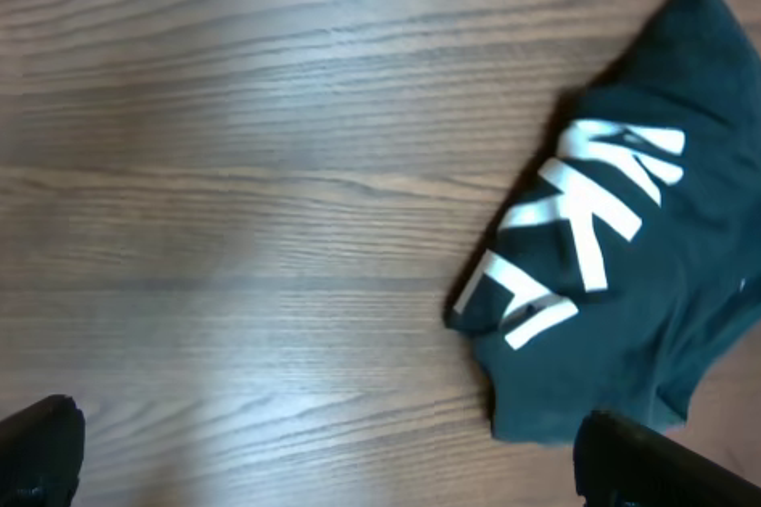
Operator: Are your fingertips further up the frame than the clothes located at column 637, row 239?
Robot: no
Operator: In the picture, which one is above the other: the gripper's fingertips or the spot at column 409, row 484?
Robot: the gripper's fingertips
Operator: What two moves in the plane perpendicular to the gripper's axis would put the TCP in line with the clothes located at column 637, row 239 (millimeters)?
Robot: right: 189 and down: 69
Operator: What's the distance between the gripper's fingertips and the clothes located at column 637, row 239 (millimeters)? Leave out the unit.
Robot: 298
